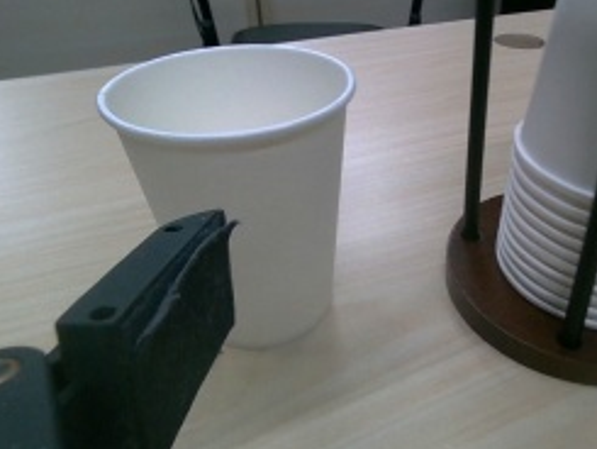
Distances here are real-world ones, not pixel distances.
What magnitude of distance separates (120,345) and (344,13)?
164.2 cm

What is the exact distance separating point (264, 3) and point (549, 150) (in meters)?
1.479

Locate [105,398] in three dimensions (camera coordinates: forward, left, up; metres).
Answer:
(0.069, 0.023, -0.021)

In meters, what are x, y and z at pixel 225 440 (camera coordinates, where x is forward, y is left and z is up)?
(0.171, 0.022, -0.066)

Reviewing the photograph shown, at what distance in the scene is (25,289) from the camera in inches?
9.38

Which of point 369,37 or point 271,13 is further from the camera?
point 271,13

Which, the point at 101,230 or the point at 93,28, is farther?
the point at 93,28

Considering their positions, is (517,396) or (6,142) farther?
(6,142)

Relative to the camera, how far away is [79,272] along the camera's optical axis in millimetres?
244

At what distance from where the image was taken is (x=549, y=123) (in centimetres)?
15.4

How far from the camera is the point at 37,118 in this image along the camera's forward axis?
15.06 inches

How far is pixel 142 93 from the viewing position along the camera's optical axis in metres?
0.181

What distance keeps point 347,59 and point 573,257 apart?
326 mm

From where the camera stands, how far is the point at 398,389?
177 millimetres

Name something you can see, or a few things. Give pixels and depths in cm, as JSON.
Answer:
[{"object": "single white paper cup", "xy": [230, 179], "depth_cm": 14.5}]

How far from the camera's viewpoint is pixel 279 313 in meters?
0.187

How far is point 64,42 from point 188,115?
138.2 cm

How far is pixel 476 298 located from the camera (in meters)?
0.190
